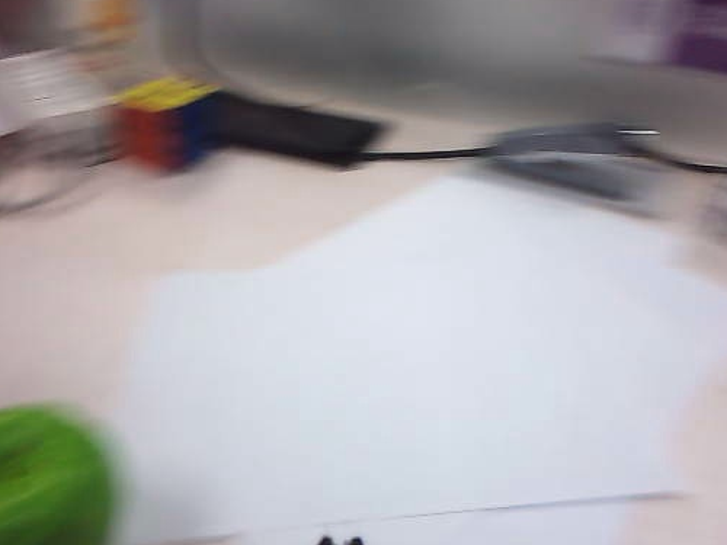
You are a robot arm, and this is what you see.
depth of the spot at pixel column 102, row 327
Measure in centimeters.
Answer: Its depth is about 42.9 centimeters.
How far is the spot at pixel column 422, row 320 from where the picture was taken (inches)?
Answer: It's about 17.2 inches away.
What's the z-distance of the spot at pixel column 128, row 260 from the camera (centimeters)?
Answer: Its depth is about 48.9 centimeters.
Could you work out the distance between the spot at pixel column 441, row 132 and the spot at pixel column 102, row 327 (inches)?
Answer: ~15.7 inches
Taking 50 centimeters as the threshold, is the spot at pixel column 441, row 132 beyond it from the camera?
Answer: Yep
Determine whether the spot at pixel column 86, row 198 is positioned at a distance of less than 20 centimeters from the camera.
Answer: Nope
